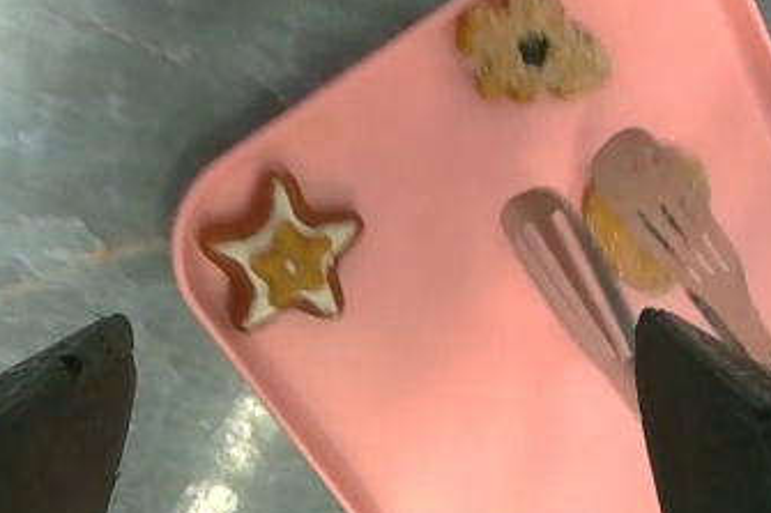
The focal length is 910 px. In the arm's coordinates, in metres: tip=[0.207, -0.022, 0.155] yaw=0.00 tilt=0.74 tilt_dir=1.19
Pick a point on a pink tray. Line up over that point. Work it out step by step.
Pink tray: at (484, 456)
Where the gripper would land: (236, 198)
Offset right in the image: about 0.088 m
Offset up in the image: about -0.103 m
Image right, in the arm's axes = (cos(yaw), sin(yaw)) = (cos(0.00), sin(0.00)) = (1.000, 0.000)
Image up, in the arm's axes = (-sin(yaw), cos(yaw)) = (0.000, 1.000)
Move = offset right * image right + offset up * image up = 0.088 * (1.000, 0.000) + (-0.103) * (0.000, 1.000) = (0.088, -0.103) m
Goal = tip + move = (0.207, -0.022) + (0.088, -0.103) = (0.295, -0.125) m
Distance to move = sqrt(0.088^2 + (-0.103)^2) = 0.135 m
Lined up before moving (within 0.02 m)? 0.135 >= 0.02, so no
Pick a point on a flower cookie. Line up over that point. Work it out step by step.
Flower cookie: at (279, 249)
Where the gripper would land: (236, 198)
Offset right in the image: about 0.010 m
Offset up in the image: about -0.015 m
Image right, in the arm's axes = (cos(yaw), sin(yaw)) = (cos(0.00), sin(0.00)) = (1.000, 0.000)
Image up, in the arm's axes = (-sin(yaw), cos(yaw)) = (0.000, 1.000)
Move = offset right * image right + offset up * image up = 0.010 * (1.000, 0.000) + (-0.015) * (0.000, 1.000) = (0.010, -0.015) m
Goal = tip + move = (0.207, -0.022) + (0.010, -0.015) = (0.217, -0.037) m
Distance to move = sqrt(0.010^2 + (-0.015)^2) = 0.018 m
Lined up before moving (within 0.02 m)? 0.018 < 0.02, so yes
